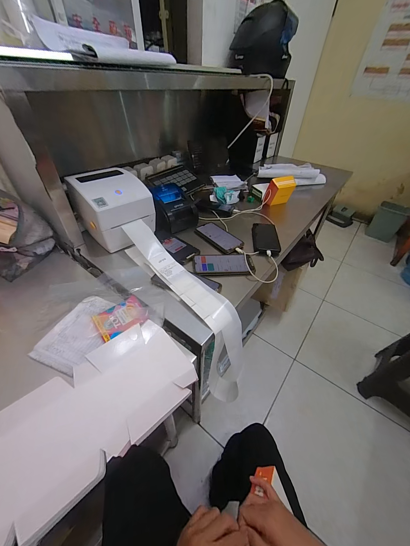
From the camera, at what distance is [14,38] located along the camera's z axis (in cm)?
47.7

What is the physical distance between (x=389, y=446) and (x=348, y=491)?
0.275 m

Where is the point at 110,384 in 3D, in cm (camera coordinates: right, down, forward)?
(-17.1, 20.1, 38.8)

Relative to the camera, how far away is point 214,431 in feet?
3.256

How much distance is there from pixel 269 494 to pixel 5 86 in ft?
2.800

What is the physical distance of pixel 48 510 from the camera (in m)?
0.277

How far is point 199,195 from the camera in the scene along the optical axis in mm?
985

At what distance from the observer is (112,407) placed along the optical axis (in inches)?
14.54

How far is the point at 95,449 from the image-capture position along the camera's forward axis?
331mm

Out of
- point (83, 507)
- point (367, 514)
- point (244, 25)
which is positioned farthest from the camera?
point (244, 25)

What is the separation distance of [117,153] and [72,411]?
129.5 centimetres

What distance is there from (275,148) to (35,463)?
1.813 meters

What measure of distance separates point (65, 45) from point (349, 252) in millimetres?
2405

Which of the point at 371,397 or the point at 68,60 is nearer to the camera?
the point at 68,60

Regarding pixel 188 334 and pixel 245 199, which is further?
pixel 245 199

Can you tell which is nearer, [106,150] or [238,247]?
[238,247]

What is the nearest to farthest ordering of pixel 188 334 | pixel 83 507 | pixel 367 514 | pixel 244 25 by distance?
1. pixel 188 334
2. pixel 83 507
3. pixel 367 514
4. pixel 244 25

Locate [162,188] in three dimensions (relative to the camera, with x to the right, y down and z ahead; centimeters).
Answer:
(-14.9, -30.2, 76.6)

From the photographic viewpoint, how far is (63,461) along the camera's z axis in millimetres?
318

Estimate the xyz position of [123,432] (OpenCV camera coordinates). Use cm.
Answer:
(-13.1, 25.8, 34.8)

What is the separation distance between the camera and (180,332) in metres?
0.472

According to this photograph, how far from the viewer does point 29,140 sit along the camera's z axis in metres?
0.466

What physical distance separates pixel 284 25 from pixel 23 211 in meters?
1.409
